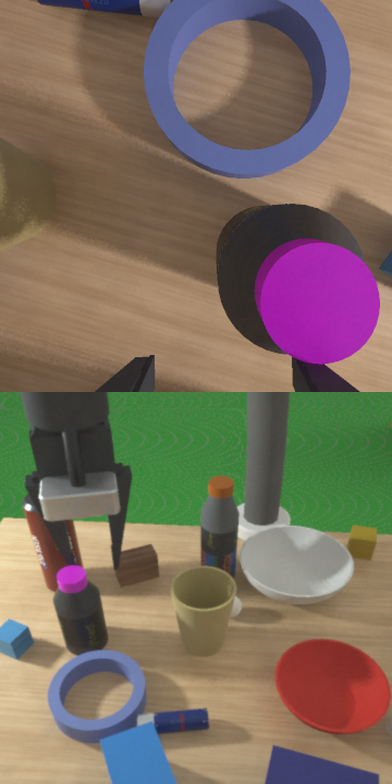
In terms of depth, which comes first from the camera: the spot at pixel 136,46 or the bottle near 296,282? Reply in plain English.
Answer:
The bottle near 296,282.
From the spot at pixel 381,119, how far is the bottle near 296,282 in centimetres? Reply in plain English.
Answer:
Around 14.3 centimeters, point to point.
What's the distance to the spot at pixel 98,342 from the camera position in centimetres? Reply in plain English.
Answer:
Approximately 19.5 centimeters.
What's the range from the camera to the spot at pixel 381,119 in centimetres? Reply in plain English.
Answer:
About 19.2 centimeters.
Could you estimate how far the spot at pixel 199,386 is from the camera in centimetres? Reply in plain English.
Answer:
Approximately 19.1 centimeters.
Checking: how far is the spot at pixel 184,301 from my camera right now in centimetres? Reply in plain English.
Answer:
Estimated at 19.3 centimeters.
